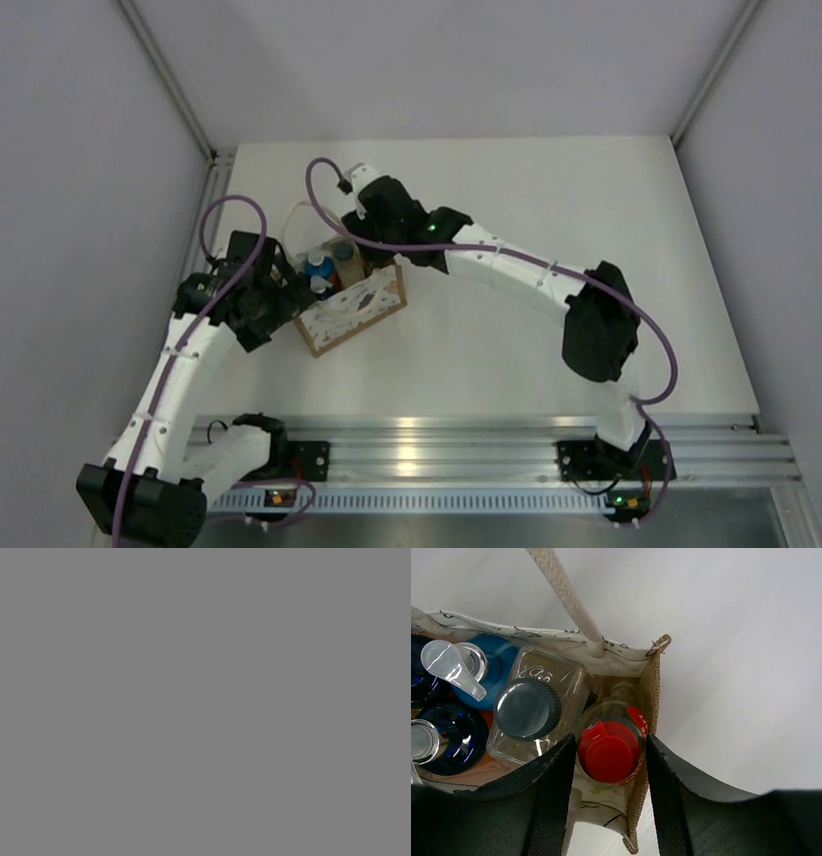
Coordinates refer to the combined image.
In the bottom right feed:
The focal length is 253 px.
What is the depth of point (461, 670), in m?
0.13
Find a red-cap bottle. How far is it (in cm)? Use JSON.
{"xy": [609, 749], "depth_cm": 11.7}
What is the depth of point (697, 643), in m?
0.31
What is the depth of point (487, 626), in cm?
16.7
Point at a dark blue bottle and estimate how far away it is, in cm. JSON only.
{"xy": [458, 739], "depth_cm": 17.2}
